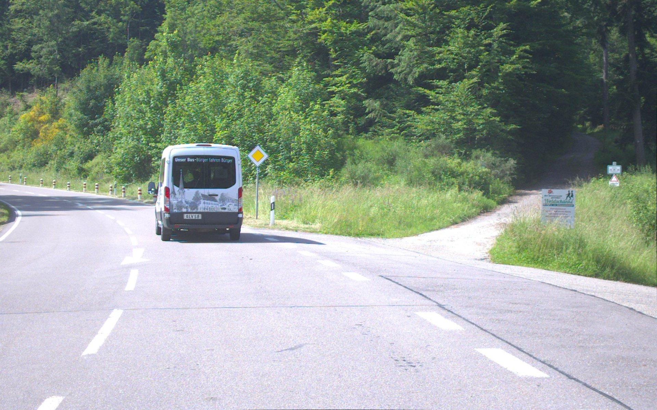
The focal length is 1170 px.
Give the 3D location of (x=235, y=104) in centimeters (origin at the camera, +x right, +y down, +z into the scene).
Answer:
(-530, -557, 6817)

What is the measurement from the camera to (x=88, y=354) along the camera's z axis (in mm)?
10419

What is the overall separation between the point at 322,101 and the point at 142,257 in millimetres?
41570

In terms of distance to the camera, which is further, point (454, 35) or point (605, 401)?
point (454, 35)

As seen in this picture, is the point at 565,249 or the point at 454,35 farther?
the point at 454,35

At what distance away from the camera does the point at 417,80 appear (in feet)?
217

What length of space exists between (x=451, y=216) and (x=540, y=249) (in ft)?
48.3

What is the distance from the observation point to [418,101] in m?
65.4

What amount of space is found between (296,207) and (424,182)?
7734 millimetres

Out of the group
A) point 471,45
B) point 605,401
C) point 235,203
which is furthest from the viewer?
point 471,45

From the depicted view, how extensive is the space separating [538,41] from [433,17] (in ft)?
18.7

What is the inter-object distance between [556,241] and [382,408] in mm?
21613

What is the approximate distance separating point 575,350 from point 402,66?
187 feet

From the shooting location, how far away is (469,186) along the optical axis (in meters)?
51.3

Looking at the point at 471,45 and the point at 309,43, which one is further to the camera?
the point at 309,43

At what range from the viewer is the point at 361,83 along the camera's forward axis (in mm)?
68880

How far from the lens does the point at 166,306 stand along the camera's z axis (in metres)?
14.3

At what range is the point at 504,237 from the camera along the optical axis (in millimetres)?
36374

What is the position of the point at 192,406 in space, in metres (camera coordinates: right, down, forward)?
(-0.92, 1.40, 8.07)

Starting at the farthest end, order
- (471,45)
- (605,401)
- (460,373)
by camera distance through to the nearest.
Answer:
(471,45), (460,373), (605,401)

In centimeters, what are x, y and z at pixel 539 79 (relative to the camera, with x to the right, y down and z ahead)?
(1167, -663, 6410)

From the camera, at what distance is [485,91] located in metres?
63.3

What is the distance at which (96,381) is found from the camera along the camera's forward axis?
902cm
